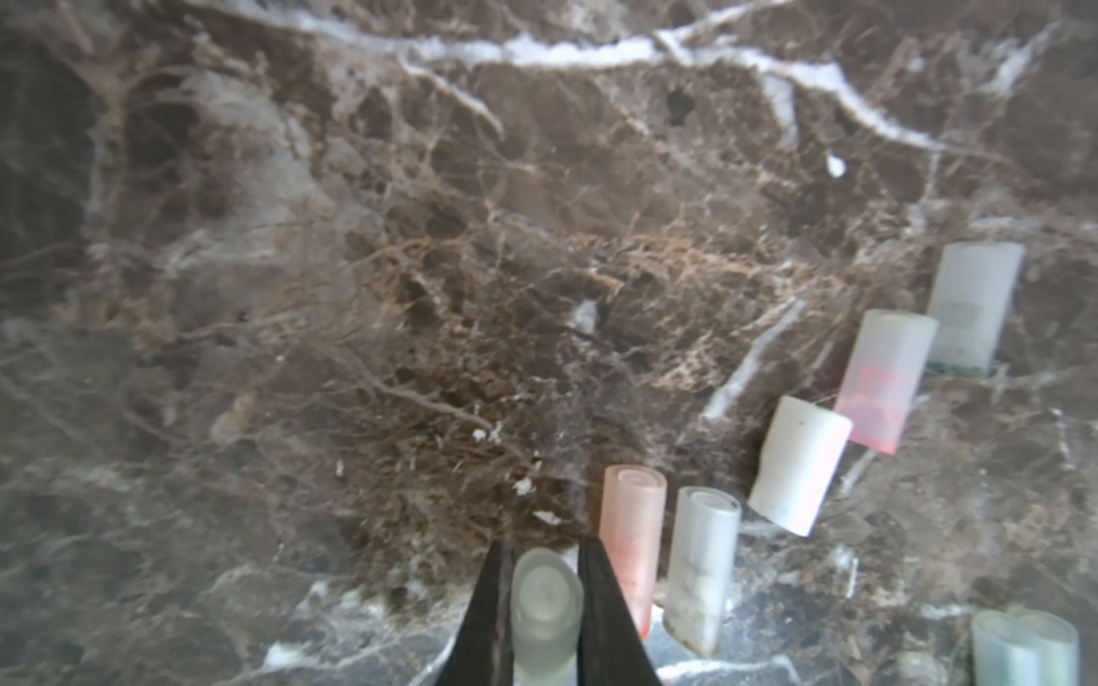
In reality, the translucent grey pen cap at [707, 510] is 1.6 cm wide.
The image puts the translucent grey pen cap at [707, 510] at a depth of 9.8 cm.
